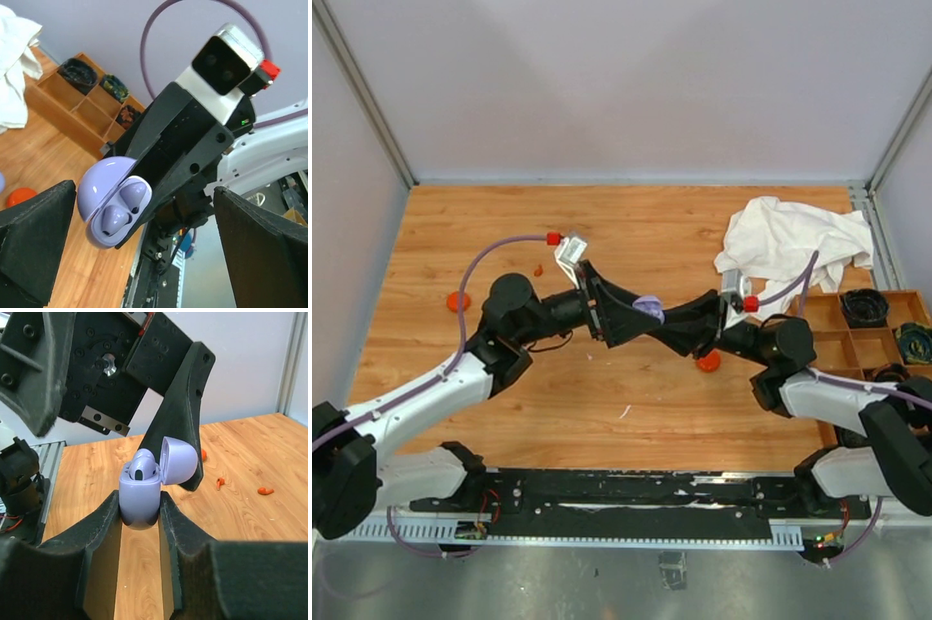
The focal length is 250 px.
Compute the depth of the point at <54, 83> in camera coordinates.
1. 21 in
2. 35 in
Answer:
1. 21 in
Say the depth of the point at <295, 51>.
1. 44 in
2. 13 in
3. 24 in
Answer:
3. 24 in
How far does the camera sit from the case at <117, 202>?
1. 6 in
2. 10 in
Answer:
1. 6 in
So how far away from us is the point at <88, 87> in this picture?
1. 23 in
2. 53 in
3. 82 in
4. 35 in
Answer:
1. 23 in
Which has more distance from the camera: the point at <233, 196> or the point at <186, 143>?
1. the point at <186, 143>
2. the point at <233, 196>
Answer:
1. the point at <186, 143>
